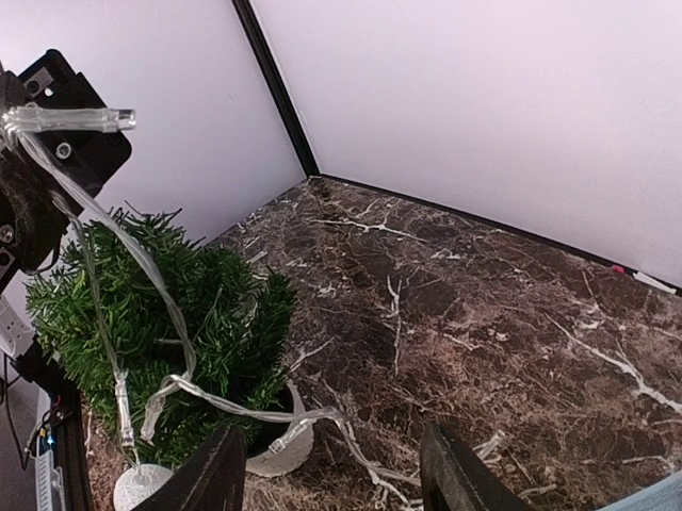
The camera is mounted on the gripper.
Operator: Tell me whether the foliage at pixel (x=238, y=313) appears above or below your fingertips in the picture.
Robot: above
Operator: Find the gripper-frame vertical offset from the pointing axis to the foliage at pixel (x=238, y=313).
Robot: 4.2 cm down
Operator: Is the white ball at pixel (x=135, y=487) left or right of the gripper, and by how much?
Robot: 12.1 cm to the left
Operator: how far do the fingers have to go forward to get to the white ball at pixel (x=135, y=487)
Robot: 3.2 cm
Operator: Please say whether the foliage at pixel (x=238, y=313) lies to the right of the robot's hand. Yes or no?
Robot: no
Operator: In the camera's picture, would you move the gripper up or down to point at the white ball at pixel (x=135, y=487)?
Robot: down
